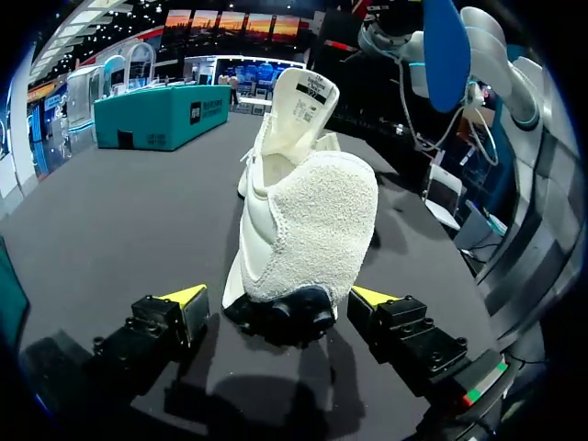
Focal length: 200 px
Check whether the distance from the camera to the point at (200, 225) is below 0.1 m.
No.
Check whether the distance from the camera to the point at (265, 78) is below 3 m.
No.
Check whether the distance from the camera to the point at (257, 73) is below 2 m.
No.
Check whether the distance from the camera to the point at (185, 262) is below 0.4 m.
Yes.
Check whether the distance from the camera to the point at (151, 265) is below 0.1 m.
No.
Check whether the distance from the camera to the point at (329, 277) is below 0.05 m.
No.
